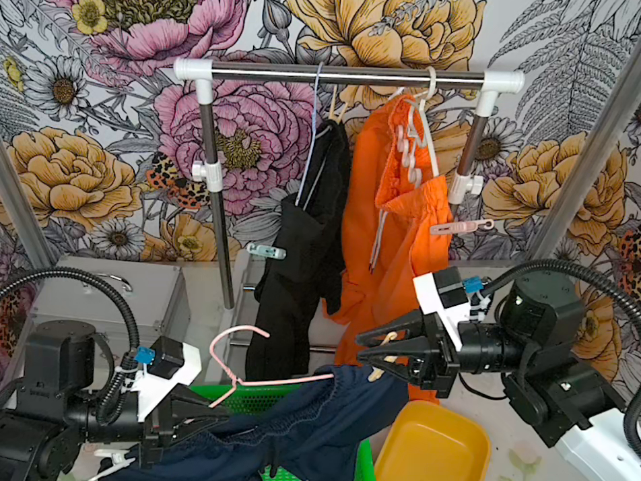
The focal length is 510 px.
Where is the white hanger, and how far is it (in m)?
(428, 135), 0.705 m
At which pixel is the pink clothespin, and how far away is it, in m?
(438, 228), 0.674 m
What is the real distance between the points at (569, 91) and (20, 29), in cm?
98.6
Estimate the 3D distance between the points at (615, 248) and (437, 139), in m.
0.404
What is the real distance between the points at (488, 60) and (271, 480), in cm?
83.7
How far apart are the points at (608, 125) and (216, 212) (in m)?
0.761
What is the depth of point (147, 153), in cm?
104.4
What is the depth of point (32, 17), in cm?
84.8
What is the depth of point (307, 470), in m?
0.878
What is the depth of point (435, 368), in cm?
58.2
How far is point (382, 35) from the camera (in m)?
0.880
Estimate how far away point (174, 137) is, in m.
1.018
